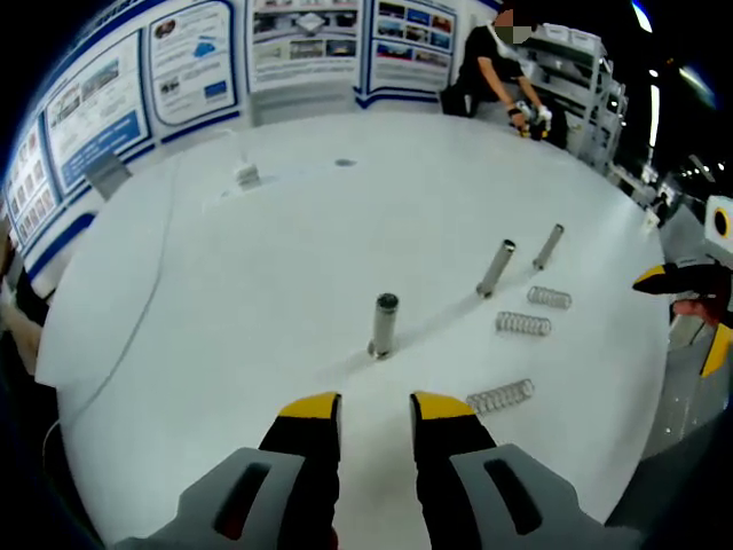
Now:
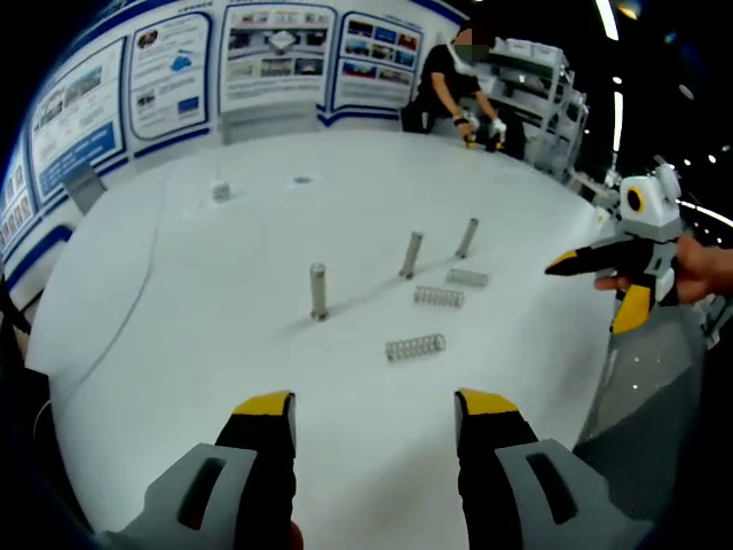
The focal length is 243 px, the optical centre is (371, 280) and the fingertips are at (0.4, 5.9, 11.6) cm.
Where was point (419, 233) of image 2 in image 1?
[511, 243]
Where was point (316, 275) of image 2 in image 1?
[383, 305]
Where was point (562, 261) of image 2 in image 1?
[650, 277]
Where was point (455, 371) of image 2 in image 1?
[541, 424]
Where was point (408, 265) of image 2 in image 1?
[489, 281]
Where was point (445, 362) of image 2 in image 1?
[532, 411]
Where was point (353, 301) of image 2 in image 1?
[419, 331]
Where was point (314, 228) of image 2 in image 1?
[362, 224]
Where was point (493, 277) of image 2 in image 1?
[573, 296]
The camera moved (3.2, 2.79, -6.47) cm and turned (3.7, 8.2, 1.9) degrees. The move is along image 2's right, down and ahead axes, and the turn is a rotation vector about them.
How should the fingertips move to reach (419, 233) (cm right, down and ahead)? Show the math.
Same point in image 1: (511, 243)
Lens distortion: too large to triangulate
Depth ≈ 24.2 cm
Right of the camera ≈ 5.0 cm
Down from the camera ≈ -4.8 cm
From the fingertips = (right, down, depth) − fingertips = (5.0, -4.8, 24.2) − (0.4, 5.9, 11.6) = (4.6, -10.7, 12.6) cm
Between the fingers? no
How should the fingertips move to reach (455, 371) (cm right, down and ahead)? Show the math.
Same point in image 1: (541, 424)
Lens distortion: too large to triangulate
Depth ≈ 19.6 cm
Right of the camera ≈ 7.5 cm
Down from the camera ≈ 8.1 cm
From the fingertips = (right, down, depth) − fingertips = (7.5, 8.1, 19.6) − (0.4, 5.9, 11.6) = (7.1, 2.2, 8.0) cm
Between the fingers? no
